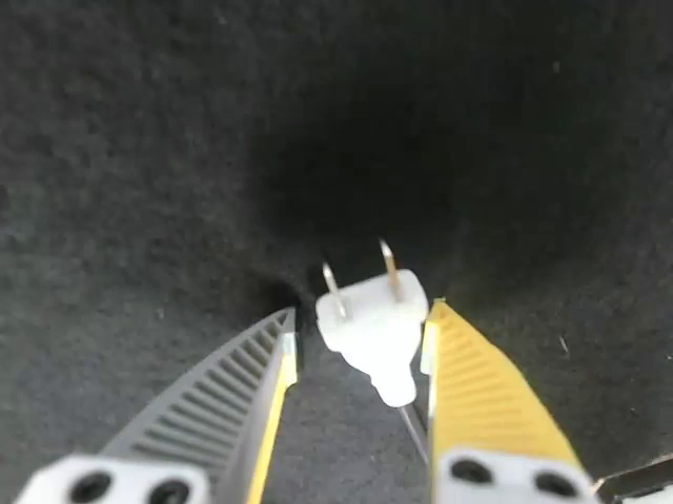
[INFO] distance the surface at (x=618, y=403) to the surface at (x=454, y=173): 9.8 centimeters.
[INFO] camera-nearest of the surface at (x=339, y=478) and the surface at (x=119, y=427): The surface at (x=119, y=427).
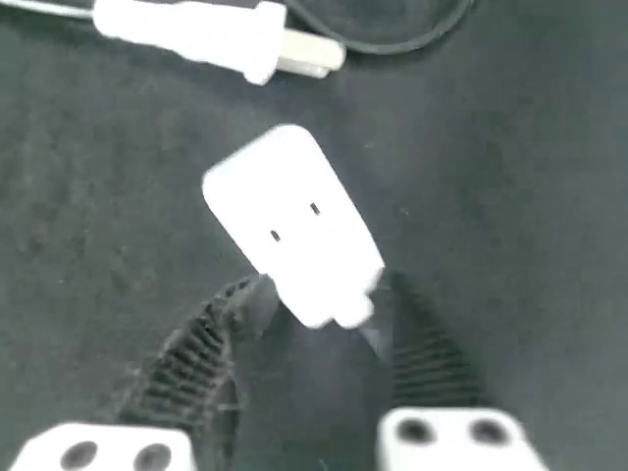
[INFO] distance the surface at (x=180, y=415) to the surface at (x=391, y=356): 4.5 centimeters.
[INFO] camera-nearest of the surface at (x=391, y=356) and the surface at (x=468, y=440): The surface at (x=468, y=440).
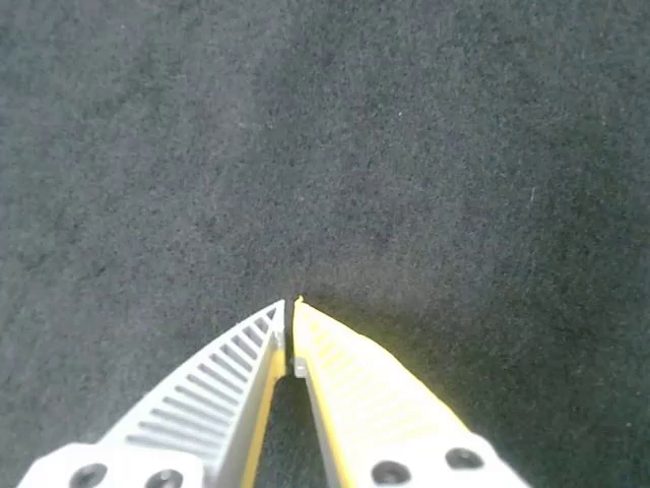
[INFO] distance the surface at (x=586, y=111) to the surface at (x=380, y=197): 6.9 centimeters.
